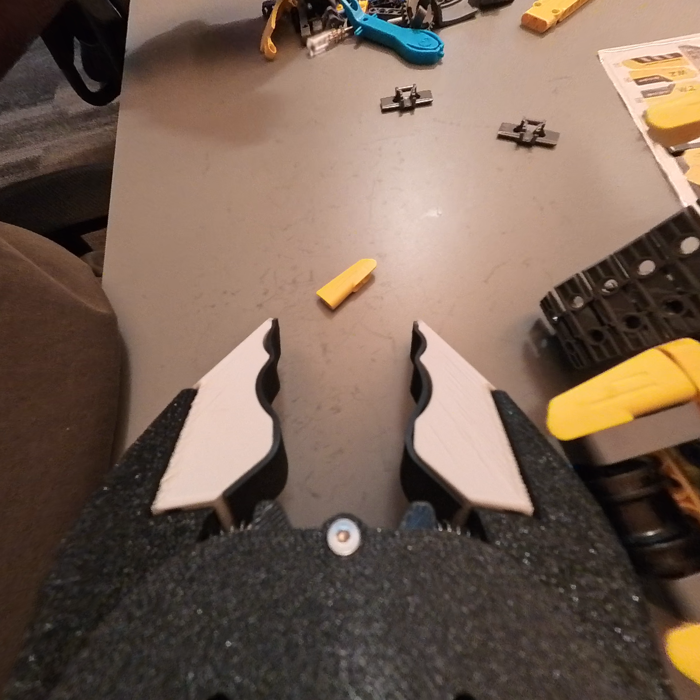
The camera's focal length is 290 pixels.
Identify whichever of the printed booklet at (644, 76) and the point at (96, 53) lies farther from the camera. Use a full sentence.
Between the printed booklet at (644, 76) and the point at (96, 53), the greater distance from the camera belongs to the point at (96, 53).
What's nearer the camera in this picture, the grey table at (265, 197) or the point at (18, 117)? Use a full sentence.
Of the point at (18, 117) and the grey table at (265, 197), the one nearer the lens is the grey table at (265, 197).
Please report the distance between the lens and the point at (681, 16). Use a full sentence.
From the lens, the point at (681, 16) is about 22.1 centimeters away.
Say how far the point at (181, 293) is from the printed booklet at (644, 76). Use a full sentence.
The point at (181, 293) and the printed booklet at (644, 76) are 35.4 centimeters apart.
